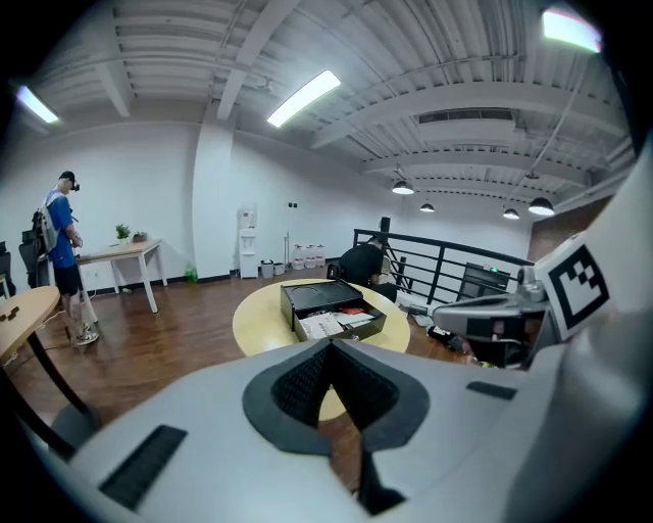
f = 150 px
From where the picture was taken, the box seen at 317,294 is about 48.1 centimeters away.
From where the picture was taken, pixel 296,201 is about 305.1 centimeters away.
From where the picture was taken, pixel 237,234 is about 244.4 centimeters away.
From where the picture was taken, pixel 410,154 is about 291.3 centimeters away.
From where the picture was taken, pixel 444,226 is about 468.4 centimeters away.
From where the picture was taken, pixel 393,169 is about 327.8 centimeters away.
